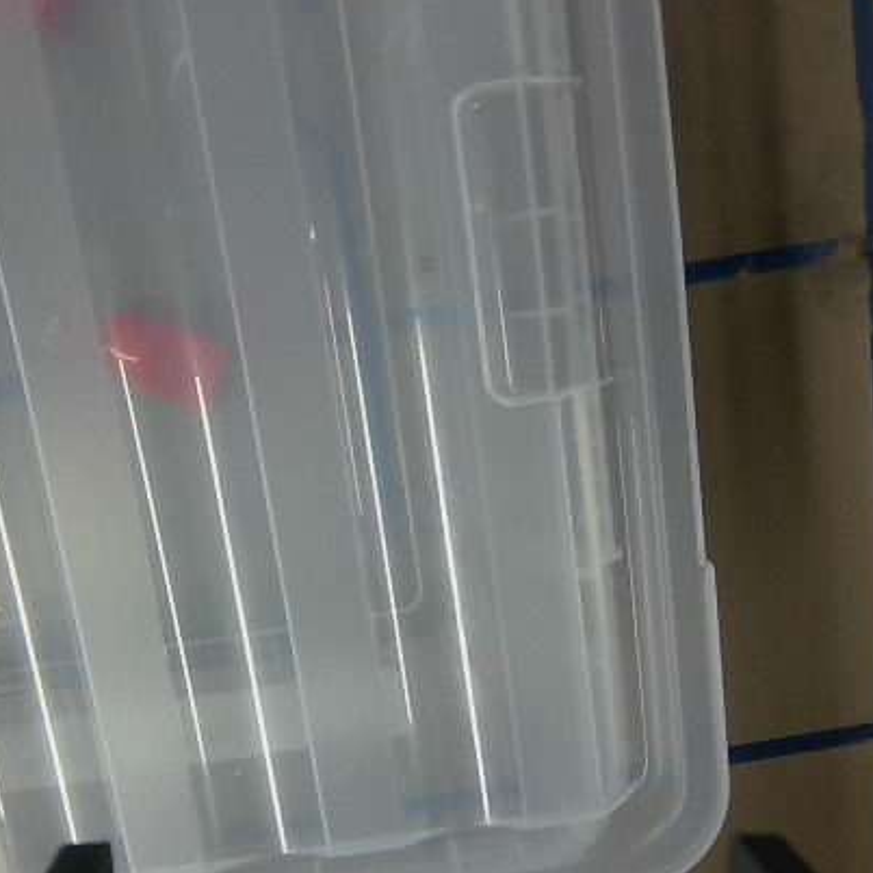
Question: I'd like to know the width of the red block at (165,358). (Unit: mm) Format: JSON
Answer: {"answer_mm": 27}

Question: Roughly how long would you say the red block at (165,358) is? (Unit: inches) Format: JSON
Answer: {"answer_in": 1.8}

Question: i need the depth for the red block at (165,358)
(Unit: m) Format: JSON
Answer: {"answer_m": 0.381}

